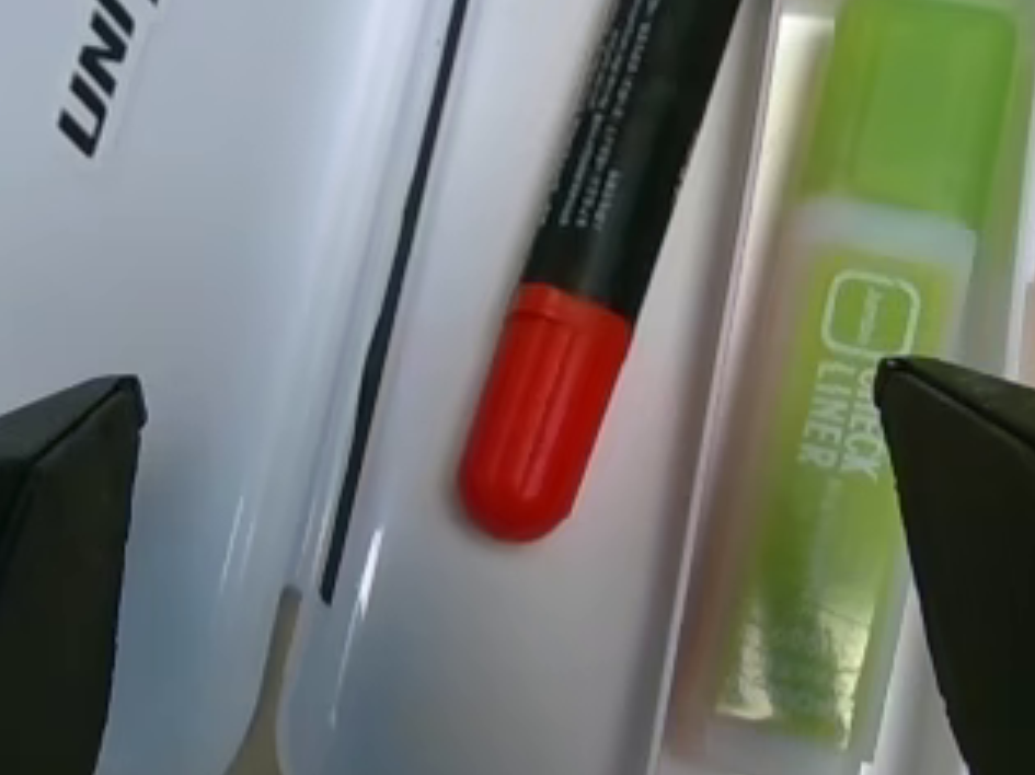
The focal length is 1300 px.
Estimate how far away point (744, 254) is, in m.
0.179
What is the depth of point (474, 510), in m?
0.167
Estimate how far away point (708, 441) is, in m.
0.165
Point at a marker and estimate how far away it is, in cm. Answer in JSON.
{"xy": [563, 343], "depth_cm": 16.8}
